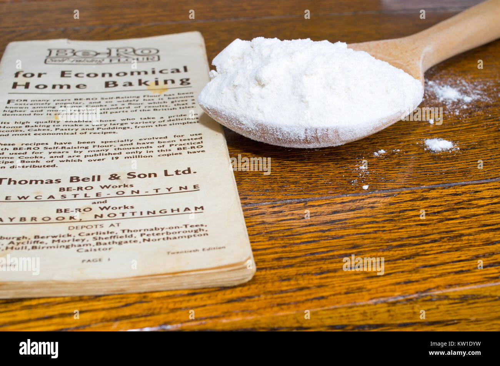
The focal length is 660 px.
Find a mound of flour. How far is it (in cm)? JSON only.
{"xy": [306, 87], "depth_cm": 27.7}
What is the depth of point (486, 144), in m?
0.305
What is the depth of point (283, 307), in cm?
23.8
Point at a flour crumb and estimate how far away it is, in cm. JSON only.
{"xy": [439, 144], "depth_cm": 30.5}
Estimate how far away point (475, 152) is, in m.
0.301
